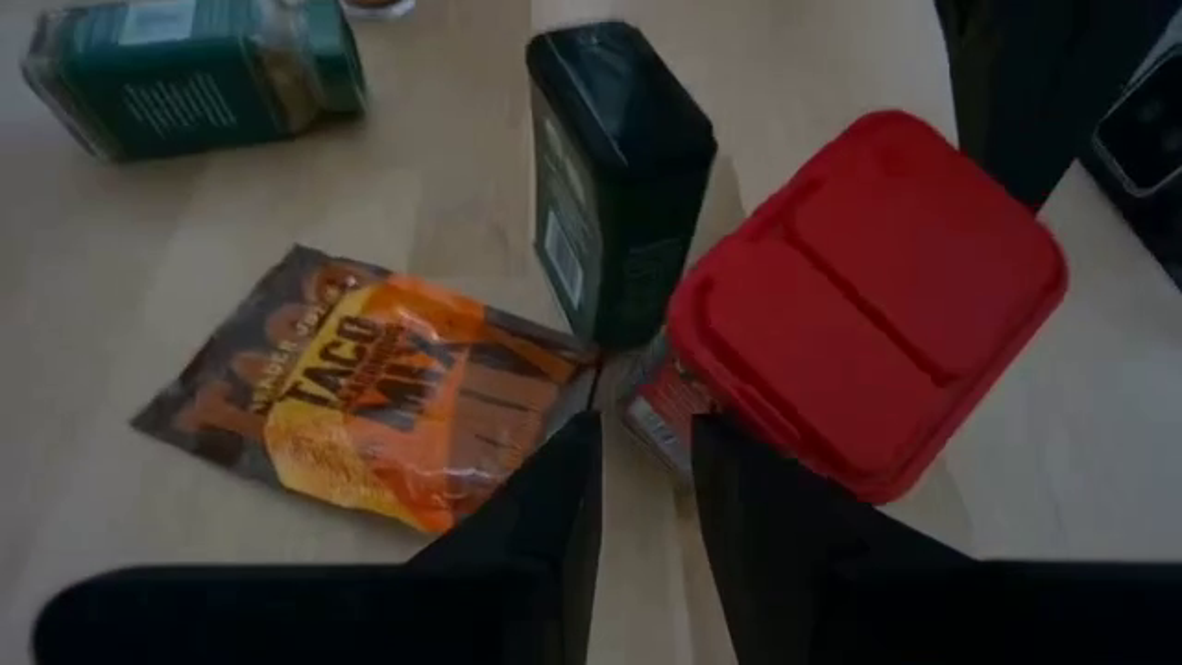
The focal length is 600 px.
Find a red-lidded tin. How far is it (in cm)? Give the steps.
Pixel: (859, 311)
Edge pixels: (728, 237), (954, 427)
Span in pixels = sqrt((954 - 728)**2 + (427 - 237)**2) = 295 px
Physical span ~ 4.6 cm
Depth = focal length * physical span / span in pixels = 600 * 4.6 / 295 = 9.4 cm
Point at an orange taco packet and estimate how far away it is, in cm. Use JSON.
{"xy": [375, 394], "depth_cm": 17.2}
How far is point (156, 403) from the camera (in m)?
0.179
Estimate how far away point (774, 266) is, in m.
0.097
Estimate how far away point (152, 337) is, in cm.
19.3
